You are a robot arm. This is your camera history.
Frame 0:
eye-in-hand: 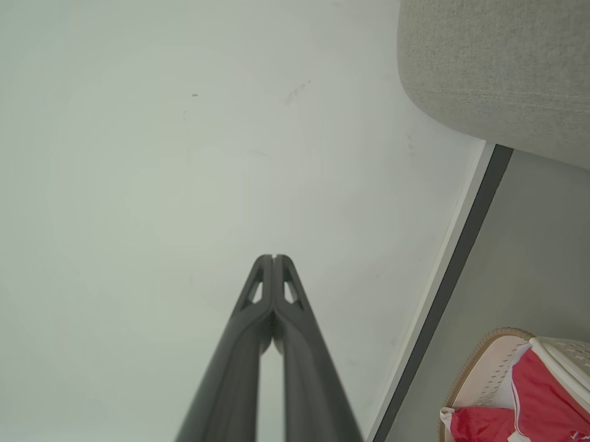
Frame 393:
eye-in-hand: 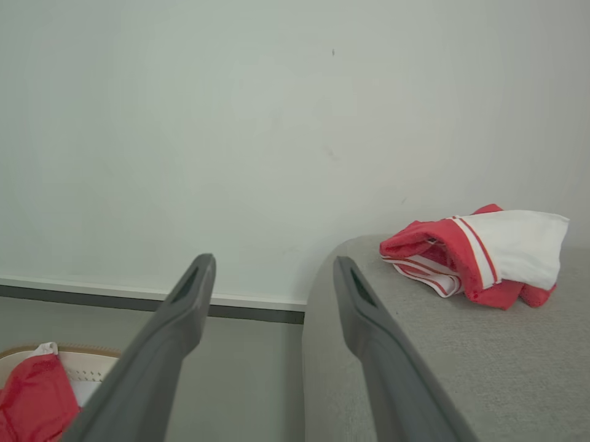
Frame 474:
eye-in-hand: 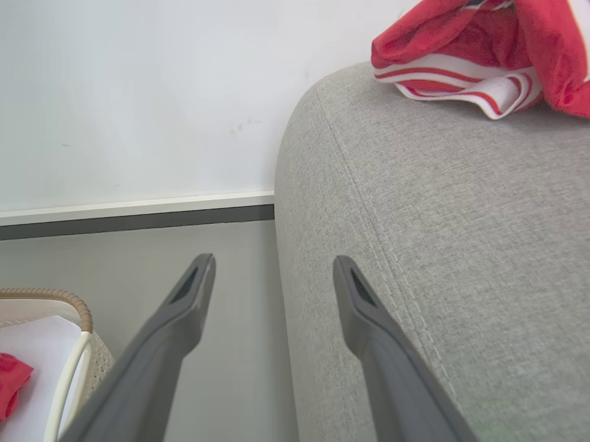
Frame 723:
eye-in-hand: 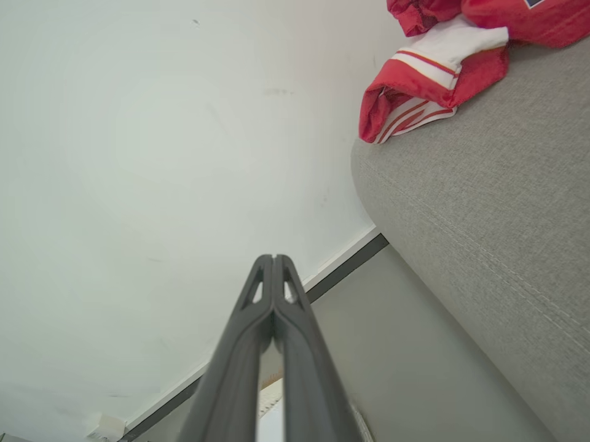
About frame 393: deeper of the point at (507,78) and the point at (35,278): the point at (35,278)
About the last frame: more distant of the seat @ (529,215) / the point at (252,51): the point at (252,51)
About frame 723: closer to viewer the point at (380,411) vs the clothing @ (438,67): the clothing @ (438,67)
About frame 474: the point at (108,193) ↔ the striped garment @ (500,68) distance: 0.59 m
